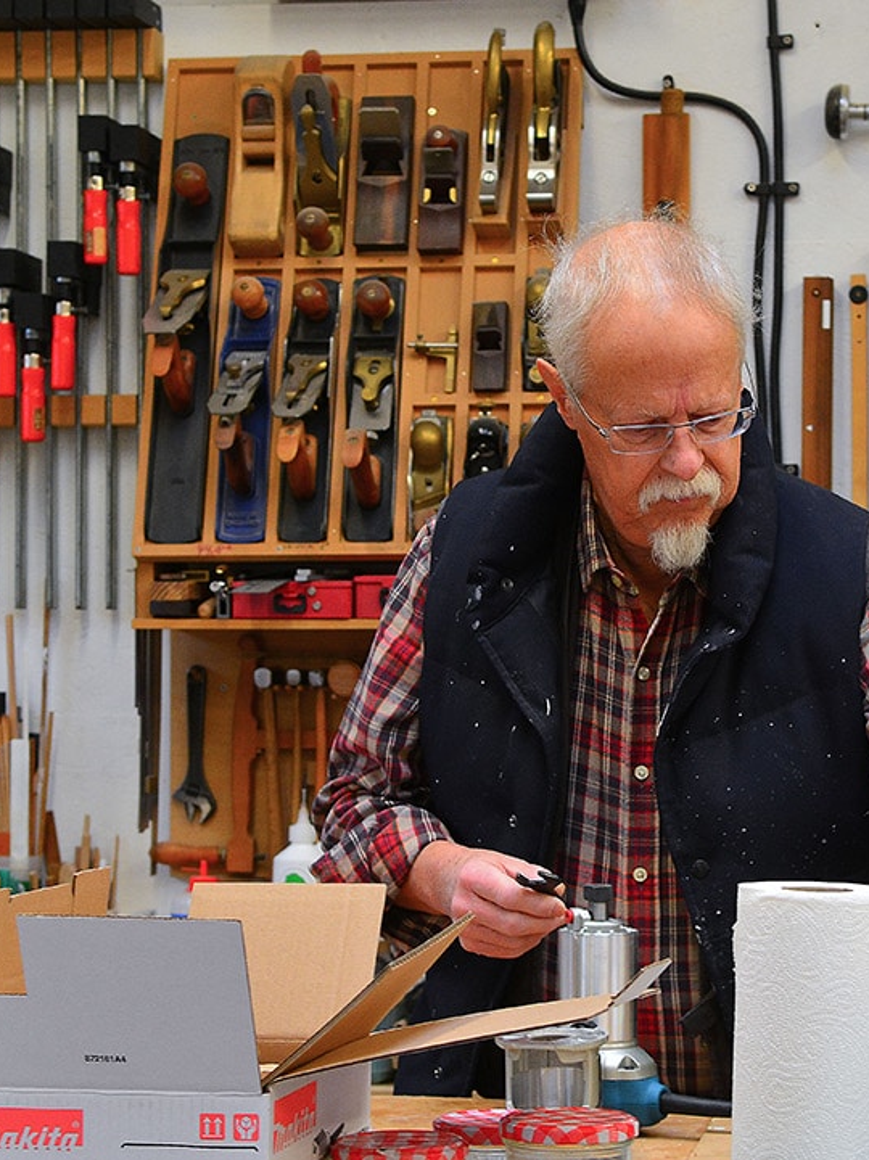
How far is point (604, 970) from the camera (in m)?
1.646
